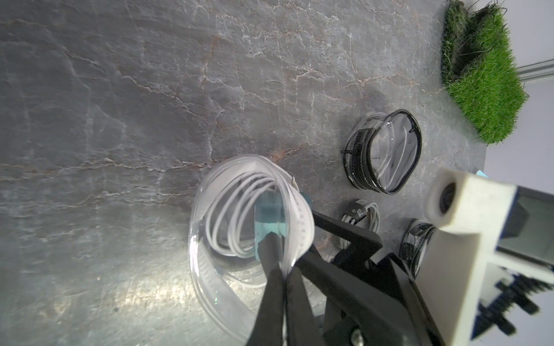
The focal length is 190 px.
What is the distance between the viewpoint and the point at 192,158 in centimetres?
14.6

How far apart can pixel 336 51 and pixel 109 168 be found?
232 mm

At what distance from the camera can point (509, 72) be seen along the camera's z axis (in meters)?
0.450

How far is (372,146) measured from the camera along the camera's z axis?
0.203 metres

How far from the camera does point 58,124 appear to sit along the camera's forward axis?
0.108 m

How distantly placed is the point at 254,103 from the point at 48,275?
0.166 metres

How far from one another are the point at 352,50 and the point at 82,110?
25.7 centimetres

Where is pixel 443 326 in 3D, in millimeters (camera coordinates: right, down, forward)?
(83, 74, 98)

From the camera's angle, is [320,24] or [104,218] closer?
[104,218]

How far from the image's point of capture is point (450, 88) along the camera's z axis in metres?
0.365

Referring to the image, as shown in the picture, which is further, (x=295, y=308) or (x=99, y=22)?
(x=99, y=22)

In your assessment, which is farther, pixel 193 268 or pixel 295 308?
pixel 193 268

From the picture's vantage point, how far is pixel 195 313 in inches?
6.04

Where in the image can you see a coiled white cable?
(230, 209)

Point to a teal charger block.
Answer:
(267, 215)

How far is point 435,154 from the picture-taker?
0.372m

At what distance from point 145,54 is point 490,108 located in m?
0.608

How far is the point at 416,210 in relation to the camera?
0.343 m

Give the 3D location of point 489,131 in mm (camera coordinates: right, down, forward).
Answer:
(515, -91, 475)
